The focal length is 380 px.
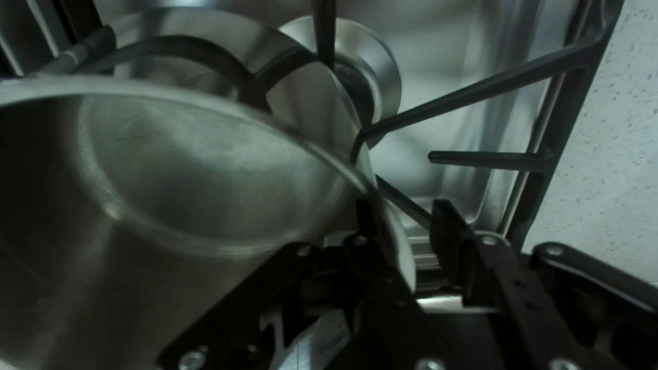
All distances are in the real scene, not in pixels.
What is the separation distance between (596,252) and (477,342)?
32.7 centimetres

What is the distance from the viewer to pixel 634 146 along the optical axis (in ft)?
0.89

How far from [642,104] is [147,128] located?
1.006ft

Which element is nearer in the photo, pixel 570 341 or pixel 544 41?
pixel 570 341

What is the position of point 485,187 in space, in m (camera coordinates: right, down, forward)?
(0.122, 0.001, 0.301)

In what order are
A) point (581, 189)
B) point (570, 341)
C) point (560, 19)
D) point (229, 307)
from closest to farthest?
point (570, 341), point (229, 307), point (560, 19), point (581, 189)

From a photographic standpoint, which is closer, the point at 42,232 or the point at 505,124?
the point at 42,232

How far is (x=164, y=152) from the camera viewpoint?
207 mm

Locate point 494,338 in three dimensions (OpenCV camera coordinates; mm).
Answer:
(38, 35, 87)

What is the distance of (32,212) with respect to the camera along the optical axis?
0.17 meters

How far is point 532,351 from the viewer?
0.07 meters

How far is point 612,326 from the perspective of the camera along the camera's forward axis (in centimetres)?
10.1

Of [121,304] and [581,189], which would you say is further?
[581,189]

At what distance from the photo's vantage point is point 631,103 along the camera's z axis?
0.25m

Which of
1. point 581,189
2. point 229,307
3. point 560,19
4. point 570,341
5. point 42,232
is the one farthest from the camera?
point 581,189

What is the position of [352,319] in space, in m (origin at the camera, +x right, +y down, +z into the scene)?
(0.006, 0.040, 0.112)

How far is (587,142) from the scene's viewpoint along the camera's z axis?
0.27 m

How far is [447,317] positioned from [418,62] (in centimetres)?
20.4

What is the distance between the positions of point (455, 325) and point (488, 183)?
0.23 m

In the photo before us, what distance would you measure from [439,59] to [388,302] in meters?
0.21

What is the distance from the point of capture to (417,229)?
0.34 m

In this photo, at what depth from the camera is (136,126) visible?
0.644 ft

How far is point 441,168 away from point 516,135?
0.06 meters
